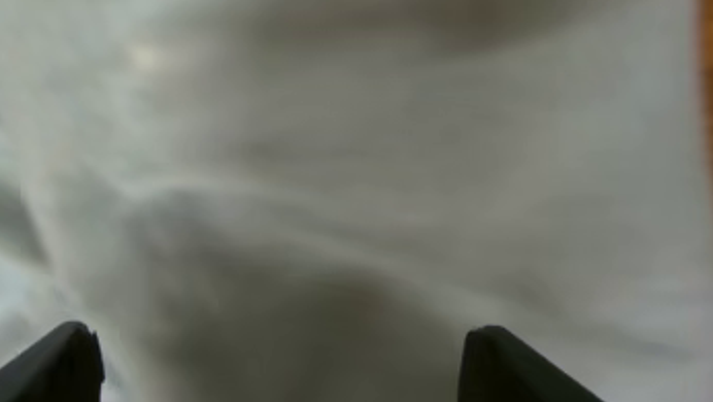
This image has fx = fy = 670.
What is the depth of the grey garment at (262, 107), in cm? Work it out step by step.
Physical size ≈ 17.9 cm
Endpoints: (16, 138), (695, 55)
Size in pixels = √((695 - 16)² + (138 - 55)²) = 684 px
Depth = focal length × physical size / size in pixels = 670 × 17.9 / 684 = 17.5 cm
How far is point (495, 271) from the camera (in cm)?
18.2
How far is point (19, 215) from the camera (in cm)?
20.6
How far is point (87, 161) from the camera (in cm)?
18.8
